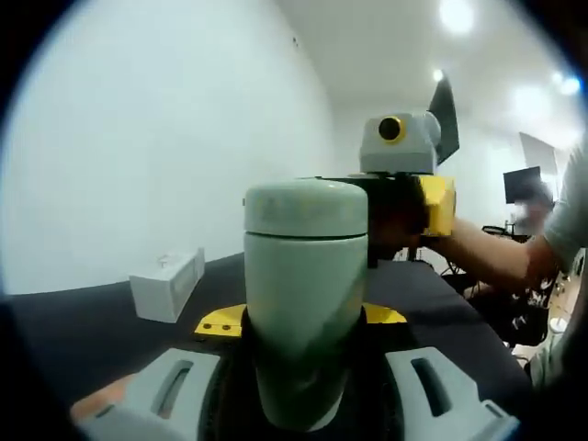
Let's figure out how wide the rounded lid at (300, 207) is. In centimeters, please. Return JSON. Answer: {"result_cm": 2.1}
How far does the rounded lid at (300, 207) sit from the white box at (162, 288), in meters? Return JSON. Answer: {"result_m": 0.236}
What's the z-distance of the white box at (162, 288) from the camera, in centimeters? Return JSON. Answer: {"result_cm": 19.4}
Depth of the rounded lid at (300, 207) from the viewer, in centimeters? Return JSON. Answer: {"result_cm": 6.8}
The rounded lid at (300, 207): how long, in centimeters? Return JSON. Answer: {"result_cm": 5.0}
